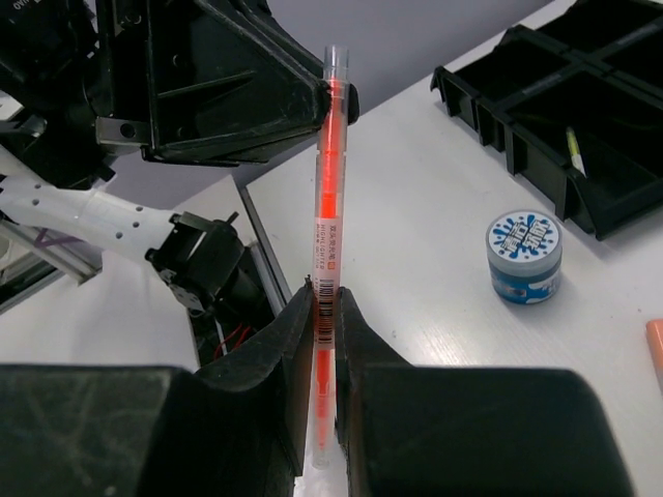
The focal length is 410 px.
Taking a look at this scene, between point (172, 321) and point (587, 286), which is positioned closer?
point (587, 286)

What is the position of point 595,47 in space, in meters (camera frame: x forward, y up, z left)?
(0.577, 0.285, -0.366)

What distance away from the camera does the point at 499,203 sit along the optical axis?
0.482 meters

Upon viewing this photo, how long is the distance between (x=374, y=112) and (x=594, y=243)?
41.7cm

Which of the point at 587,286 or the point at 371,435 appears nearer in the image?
the point at 371,435

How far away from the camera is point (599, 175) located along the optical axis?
0.451 metres

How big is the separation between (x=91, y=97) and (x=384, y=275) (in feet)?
1.131

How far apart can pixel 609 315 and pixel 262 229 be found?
17.70 inches

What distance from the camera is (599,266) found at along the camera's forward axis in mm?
392

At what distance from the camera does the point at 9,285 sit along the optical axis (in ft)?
2.590

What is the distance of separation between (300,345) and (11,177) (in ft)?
1.586

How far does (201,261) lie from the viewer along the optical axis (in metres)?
0.406

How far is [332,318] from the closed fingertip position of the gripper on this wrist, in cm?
4.0

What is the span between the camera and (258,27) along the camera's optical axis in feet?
0.526

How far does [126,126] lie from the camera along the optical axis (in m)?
0.168

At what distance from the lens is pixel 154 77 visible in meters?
0.162

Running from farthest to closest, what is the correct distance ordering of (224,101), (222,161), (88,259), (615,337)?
(88,259)
(615,337)
(222,161)
(224,101)

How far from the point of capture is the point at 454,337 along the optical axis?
1.323 ft

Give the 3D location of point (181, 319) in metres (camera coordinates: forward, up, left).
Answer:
(0.553, -0.101, 0.217)

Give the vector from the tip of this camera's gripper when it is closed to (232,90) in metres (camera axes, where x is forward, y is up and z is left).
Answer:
(0.005, 0.078, 0.035)

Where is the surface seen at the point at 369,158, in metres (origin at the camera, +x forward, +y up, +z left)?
(0.624, 0.133, -0.044)

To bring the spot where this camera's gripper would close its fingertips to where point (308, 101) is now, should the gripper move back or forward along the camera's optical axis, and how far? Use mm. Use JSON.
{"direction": "back", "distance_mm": 18}

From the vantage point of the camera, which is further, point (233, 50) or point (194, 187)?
point (194, 187)

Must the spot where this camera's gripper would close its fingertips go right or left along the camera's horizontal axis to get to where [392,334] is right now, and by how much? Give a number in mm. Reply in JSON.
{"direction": "right", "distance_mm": 60}

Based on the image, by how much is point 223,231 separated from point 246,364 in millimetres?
364

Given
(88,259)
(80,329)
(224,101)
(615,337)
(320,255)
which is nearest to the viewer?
(320,255)
